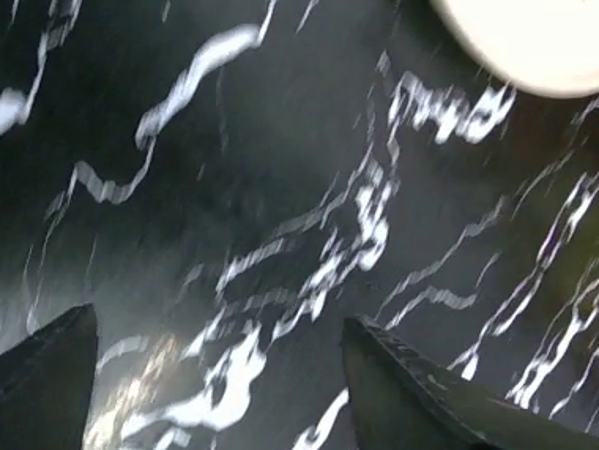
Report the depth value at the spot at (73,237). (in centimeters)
approximately 17.2 centimeters

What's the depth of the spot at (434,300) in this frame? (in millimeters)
approximately 271 millimeters

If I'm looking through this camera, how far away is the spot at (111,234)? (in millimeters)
approximately 179 millimeters

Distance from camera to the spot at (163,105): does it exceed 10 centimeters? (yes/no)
yes

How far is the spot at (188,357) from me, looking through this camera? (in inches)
approximately 8.1 inches

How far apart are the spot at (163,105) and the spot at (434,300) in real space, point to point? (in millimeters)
approximately 150 millimeters

